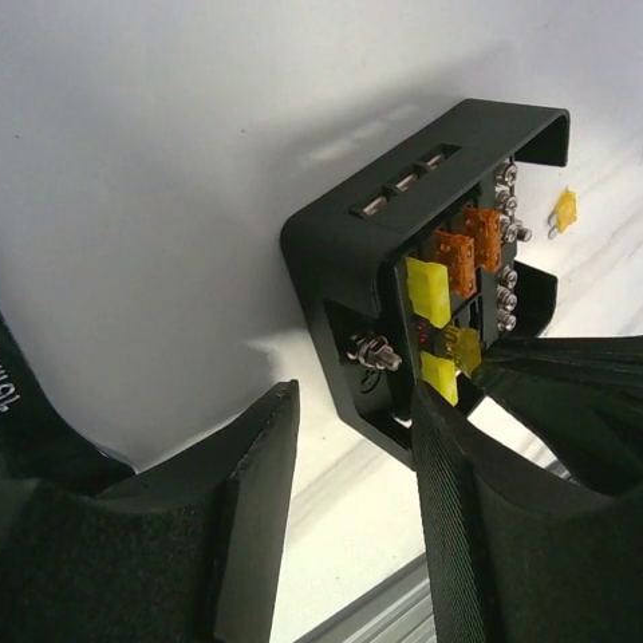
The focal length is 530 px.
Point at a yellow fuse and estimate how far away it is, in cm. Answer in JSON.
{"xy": [427, 281], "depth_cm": 13.0}
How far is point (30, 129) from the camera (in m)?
0.087
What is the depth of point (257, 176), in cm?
12.2
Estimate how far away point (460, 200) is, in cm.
13.6
